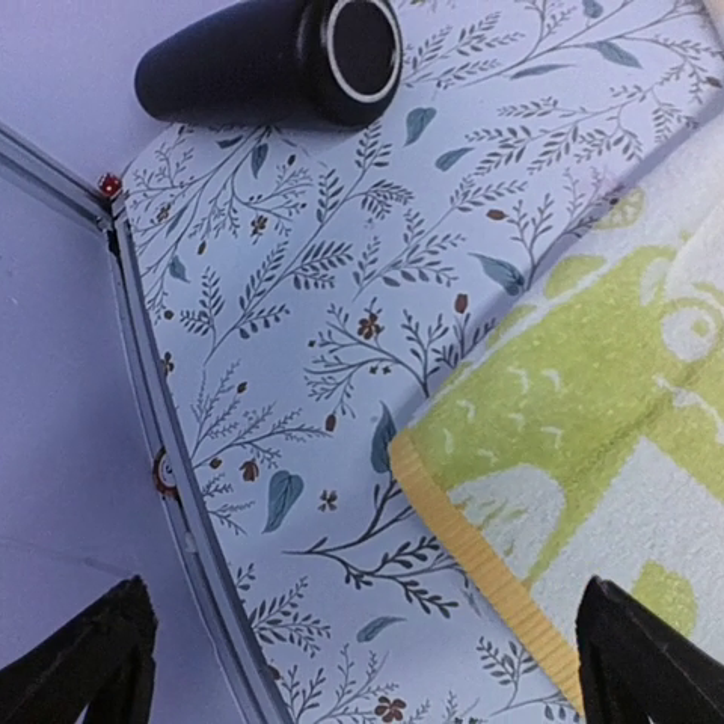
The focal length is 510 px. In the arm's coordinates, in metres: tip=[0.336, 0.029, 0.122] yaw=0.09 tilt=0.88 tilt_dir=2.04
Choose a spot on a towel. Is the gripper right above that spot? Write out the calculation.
Towel: pixel (644, 433)
Spot straight below the gripper: (481, 573)
Error right in the image ~ 0.070 m
Error up in the image ~ 0.050 m
Image right, in the arm's axes = (cos(yaw), sin(yaw)) = (cos(0.09), sin(0.09)) = (0.996, 0.090)
Image up, in the arm's axes = (-sin(yaw), cos(yaw)) = (-0.090, 0.996)
Move = error right * image right + error up * image up = 0.070 * (0.996, 0.090) + 0.050 * (-0.090, 0.996) = (0.065, 0.056) m
Goal = tip + move = (0.336, 0.029) + (0.065, 0.056) = (0.401, 0.085) m
Length of the move = sqrt(0.065**2 + 0.056**2) = 0.086 m
Lined up (within 0.02 m)? 0.086 >= 0.02, so no
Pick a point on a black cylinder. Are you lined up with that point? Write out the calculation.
Black cylinder: pixel (266, 61)
Spot straight below the gripper: (481, 573)
Error right in the image ~ -0.079 m
Error up in the image ~ 0.255 m
Image right, in the arm's axes = (cos(yaw), sin(yaw)) = (cos(0.09), sin(0.09)) = (0.996, 0.090)
Image up, in the arm's axes = (-sin(yaw), cos(yaw)) = (-0.090, 0.996)
Move = error right * image right + error up * image up = -0.079 * (0.996, 0.090) + 0.255 * (-0.090, 0.996) = (-0.102, 0.247) m
Goal = tip + move = (0.336, 0.029) + (-0.102, 0.247) = (0.234, 0.276) m
Length of the move = sqrt((-0.102)**2 + 0.247**2) = 0.267 m
Lined up (within 0.02 m)? 0.267 >= 0.02, so no
